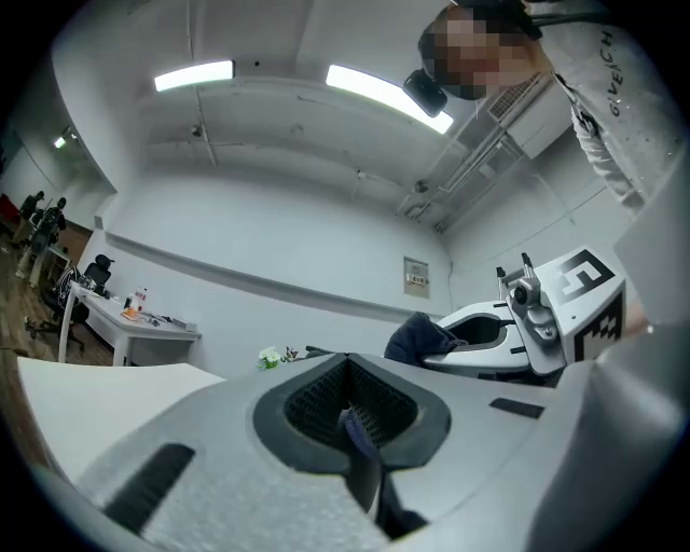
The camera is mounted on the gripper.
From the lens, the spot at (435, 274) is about 8 ft away.
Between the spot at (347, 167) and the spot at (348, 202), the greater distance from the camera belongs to the spot at (348, 202).
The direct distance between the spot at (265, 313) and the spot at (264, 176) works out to 7 ft.
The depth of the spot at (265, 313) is 5 ft.
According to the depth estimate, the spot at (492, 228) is 6 ft from the camera.
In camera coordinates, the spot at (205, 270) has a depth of 5 ft.
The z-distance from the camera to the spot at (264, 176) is 7 ft.
